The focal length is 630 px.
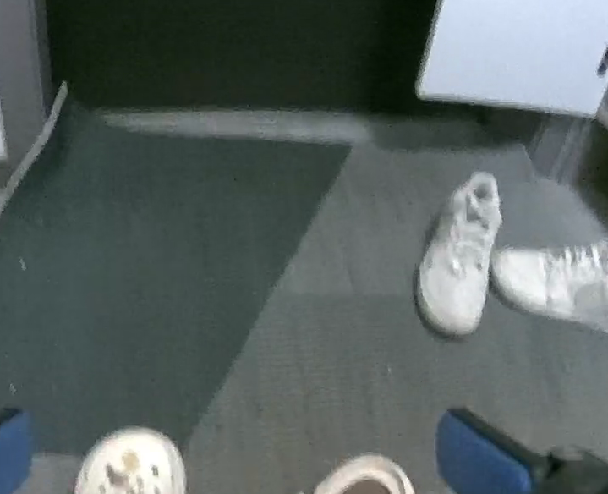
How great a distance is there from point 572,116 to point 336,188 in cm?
49.5

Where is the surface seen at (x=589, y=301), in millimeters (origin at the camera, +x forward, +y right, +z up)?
(885, 436, -78)

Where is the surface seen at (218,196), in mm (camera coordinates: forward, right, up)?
(999, -136, 81)

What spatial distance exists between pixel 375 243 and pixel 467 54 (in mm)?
346

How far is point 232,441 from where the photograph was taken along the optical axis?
0.697 metres

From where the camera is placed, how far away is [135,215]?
3.073 feet

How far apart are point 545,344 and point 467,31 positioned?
498 millimetres

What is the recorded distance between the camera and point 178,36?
1052 millimetres

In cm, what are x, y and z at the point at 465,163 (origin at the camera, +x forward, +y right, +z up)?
(119.1, 31.5, 16.2)

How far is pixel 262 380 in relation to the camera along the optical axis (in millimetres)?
766

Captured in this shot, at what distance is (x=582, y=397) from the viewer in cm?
82.5

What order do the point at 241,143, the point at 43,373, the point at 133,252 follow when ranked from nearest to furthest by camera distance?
the point at 43,373, the point at 133,252, the point at 241,143

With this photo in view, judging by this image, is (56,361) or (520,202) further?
(520,202)

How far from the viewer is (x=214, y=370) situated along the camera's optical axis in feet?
2.509

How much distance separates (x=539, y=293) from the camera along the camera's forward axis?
908mm

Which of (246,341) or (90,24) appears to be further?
(90,24)

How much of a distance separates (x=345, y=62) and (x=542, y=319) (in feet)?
1.941

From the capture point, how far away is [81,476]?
1.918 ft

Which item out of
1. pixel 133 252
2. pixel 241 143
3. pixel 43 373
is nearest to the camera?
pixel 43 373

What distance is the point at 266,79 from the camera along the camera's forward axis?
115.1 centimetres

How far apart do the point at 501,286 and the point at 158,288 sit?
1.666 ft

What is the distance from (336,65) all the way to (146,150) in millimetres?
393

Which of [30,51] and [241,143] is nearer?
[30,51]
